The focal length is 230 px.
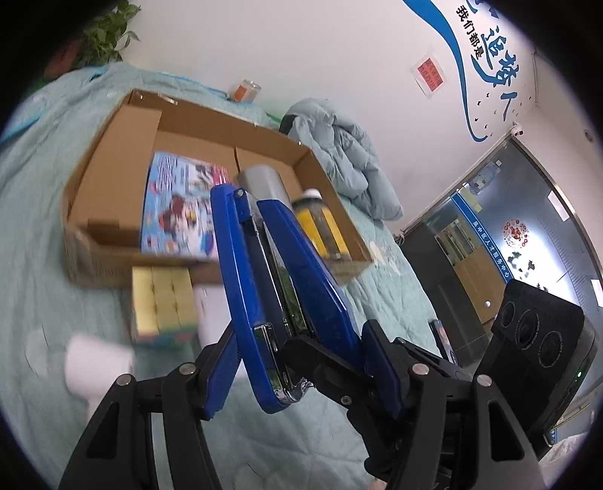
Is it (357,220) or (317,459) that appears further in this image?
(357,220)

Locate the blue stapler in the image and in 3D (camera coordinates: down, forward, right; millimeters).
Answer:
(286, 298), at (19, 115, -8)

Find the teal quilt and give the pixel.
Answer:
(45, 211)

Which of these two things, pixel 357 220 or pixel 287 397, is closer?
pixel 287 397

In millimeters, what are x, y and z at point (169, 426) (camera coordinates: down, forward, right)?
(47, 45, -38)

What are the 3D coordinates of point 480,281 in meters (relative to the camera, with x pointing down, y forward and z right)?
(0.213, 1.833, 1.799)

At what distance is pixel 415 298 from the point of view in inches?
23.51

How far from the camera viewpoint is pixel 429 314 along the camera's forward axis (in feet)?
2.00

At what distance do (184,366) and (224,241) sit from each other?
0.224ft

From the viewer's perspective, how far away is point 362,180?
2.138 feet

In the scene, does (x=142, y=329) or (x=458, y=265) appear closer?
(x=142, y=329)

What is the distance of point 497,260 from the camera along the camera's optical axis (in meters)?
1.70

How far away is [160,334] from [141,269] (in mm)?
56

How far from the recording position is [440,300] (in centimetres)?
218.4

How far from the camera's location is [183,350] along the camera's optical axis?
19.3 centimetres

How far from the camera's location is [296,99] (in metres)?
0.84

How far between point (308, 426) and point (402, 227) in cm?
249.2

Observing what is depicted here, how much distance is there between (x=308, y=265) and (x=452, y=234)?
8.412 feet

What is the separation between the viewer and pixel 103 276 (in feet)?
0.49
